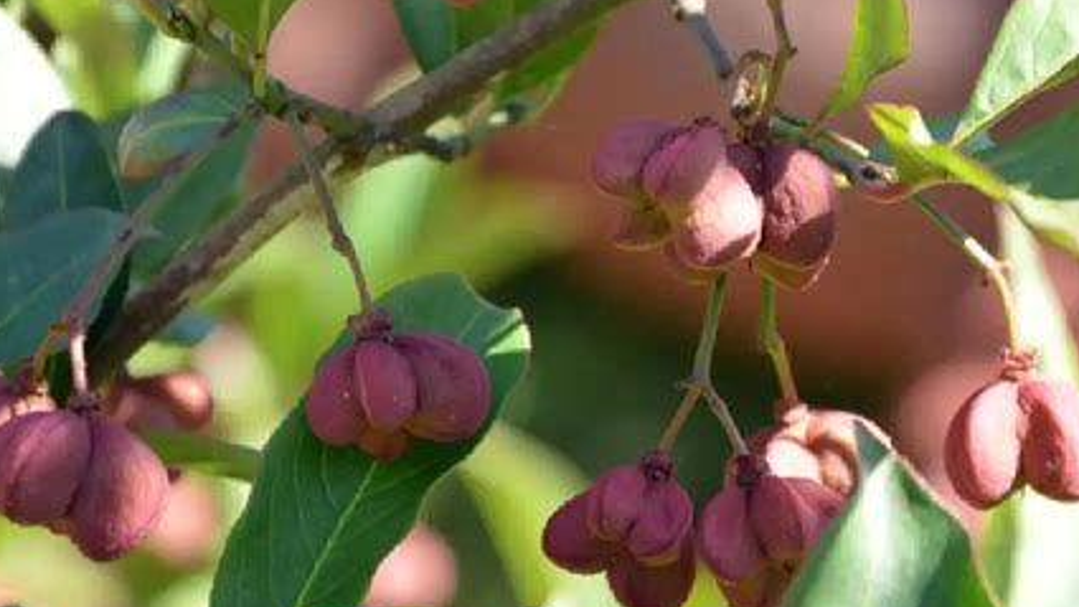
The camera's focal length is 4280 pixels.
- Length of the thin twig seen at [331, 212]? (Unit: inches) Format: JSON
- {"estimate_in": 0.7}
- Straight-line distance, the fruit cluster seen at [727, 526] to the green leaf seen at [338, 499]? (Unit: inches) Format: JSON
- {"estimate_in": 1.6}
